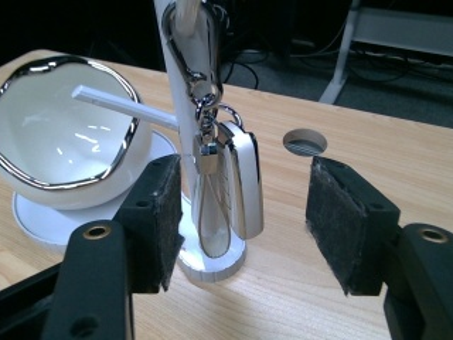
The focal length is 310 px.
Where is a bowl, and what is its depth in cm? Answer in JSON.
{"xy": [67, 148], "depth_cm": 30.4}
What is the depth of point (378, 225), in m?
0.07
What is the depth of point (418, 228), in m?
0.07
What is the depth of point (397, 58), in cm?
175.6
